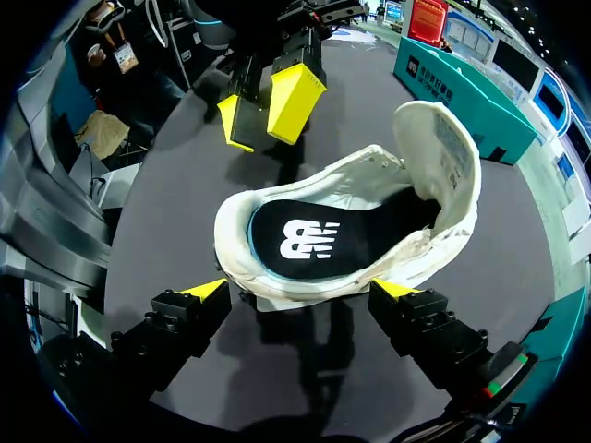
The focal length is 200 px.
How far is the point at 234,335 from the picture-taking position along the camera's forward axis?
165 mm

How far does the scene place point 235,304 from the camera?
0.594 feet

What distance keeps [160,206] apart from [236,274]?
0.739 ft

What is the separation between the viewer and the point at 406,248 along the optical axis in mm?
99

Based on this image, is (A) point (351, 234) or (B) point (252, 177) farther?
(B) point (252, 177)

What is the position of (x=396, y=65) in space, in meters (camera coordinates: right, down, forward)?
(0.293, -0.445, 0.413)

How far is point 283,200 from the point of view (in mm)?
138

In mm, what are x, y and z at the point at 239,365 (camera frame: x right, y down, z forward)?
(-61, 157, 149)

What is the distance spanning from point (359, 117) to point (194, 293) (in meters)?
0.358

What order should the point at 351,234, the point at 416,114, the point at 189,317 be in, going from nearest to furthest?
the point at 189,317
the point at 416,114
the point at 351,234

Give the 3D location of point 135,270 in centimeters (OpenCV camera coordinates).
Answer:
(-22.9, 8.2, 19.2)

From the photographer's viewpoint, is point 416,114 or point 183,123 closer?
point 416,114

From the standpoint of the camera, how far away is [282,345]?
16.1cm

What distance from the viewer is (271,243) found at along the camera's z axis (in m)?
0.121

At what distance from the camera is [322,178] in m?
0.144

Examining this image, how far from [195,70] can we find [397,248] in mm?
2248

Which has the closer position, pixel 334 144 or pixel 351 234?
pixel 351 234

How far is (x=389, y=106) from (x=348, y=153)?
0.647ft

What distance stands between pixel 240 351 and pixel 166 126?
449 millimetres

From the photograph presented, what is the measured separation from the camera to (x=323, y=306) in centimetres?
18.0

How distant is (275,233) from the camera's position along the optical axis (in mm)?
126

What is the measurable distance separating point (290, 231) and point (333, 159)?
170mm

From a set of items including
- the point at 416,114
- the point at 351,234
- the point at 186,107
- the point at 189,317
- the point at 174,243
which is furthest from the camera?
the point at 186,107
